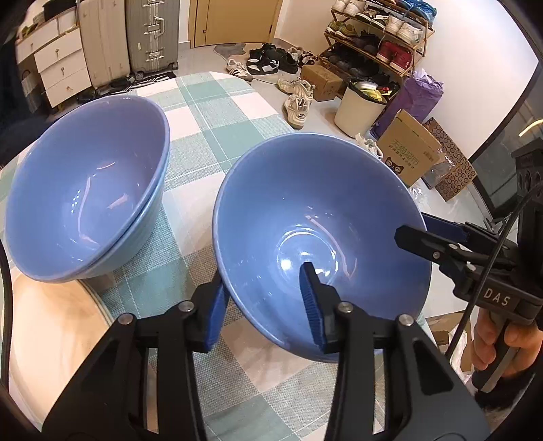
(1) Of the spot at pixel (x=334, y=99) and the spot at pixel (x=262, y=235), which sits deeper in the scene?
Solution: the spot at pixel (x=334, y=99)
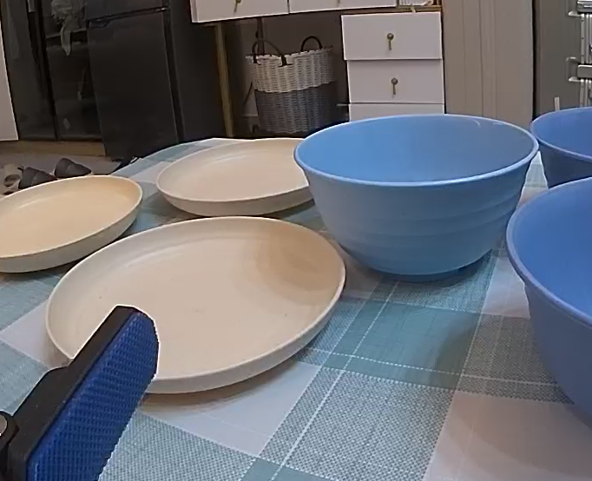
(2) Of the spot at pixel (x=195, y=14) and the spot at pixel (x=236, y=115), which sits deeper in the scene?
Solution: the spot at pixel (x=236, y=115)
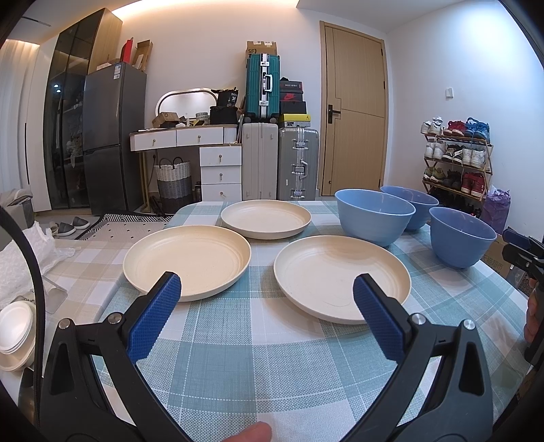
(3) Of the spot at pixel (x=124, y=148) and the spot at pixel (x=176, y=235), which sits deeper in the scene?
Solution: the spot at pixel (x=124, y=148)
